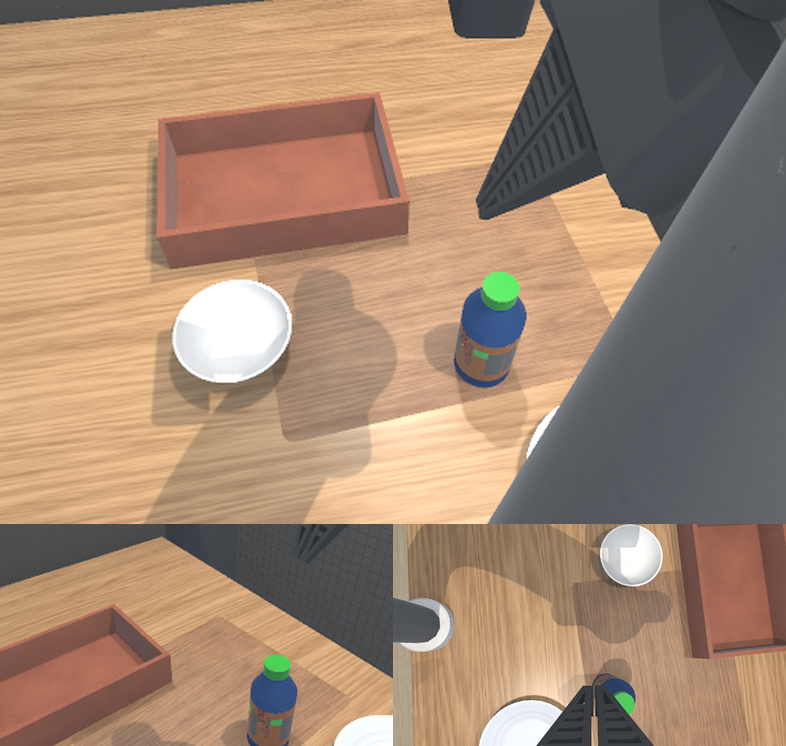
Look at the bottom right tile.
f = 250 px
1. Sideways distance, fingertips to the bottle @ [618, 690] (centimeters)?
right by 3.4 centimeters
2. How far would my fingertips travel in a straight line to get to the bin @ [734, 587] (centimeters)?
44.9 centimeters
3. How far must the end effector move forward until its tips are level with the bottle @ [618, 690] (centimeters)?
16.2 centimeters
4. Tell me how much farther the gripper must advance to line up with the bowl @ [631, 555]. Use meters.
0.360 meters
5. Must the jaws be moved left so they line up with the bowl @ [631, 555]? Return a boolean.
false
